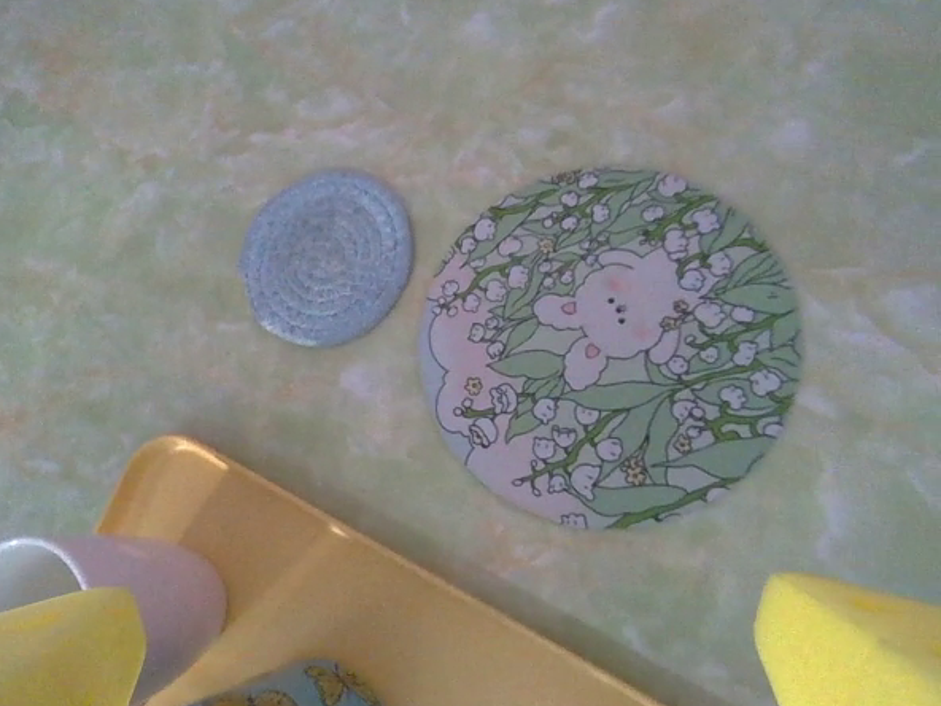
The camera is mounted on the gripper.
Q: is the robot's hand on the left or right of the butterfly mug in this shot?
A: right
Q: Does the grey woven coaster near (x=328, y=252) lie to the right of the gripper in the frame?
A: No.
Q: I need the floral coaster near (x=611, y=331) at the grey woven coaster near (x=328, y=252). Do I move it left or right in the picture?
A: left
Q: Is the white cup located at a straight-line distance greater than 46 centimeters from the gripper's fingertips?
A: No.
Q: Does the floral coaster near (x=611, y=331) need to move down or up in the image so that it reaches the butterfly mug?
A: down
